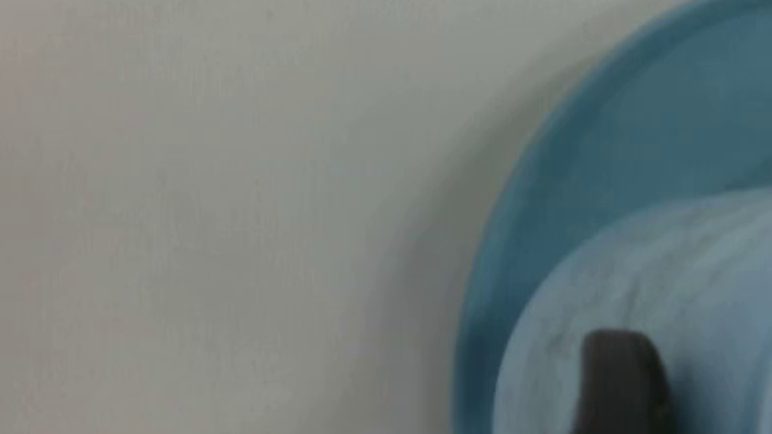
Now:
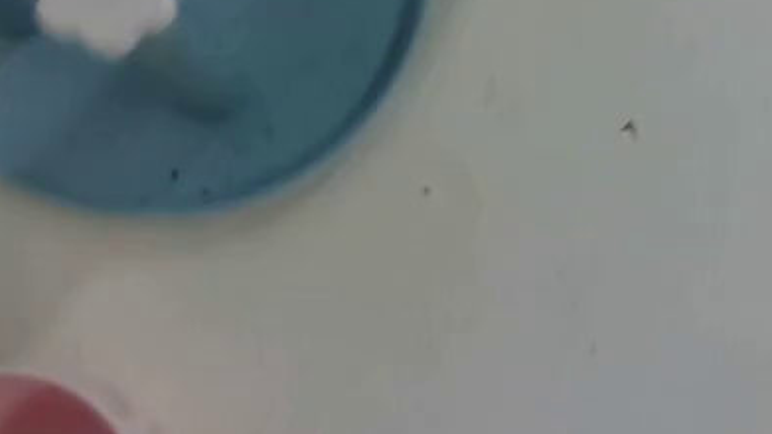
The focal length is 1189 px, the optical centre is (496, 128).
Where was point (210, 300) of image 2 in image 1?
out of view
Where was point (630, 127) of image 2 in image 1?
out of view
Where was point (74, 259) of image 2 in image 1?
out of view
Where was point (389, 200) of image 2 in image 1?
out of view
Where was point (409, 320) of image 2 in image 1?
out of view
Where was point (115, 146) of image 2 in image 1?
out of view
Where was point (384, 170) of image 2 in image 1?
out of view
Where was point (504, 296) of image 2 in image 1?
out of view
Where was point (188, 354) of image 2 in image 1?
out of view
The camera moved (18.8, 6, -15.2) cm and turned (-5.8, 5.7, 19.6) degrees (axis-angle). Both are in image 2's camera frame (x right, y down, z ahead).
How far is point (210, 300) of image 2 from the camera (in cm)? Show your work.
Same point in image 1: out of view, so can't triangulate
Estimated depth ≈ 41.3 cm
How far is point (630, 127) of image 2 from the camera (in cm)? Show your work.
Same point in image 1: out of view, so can't triangulate
Estimated depth ≈ 43.3 cm
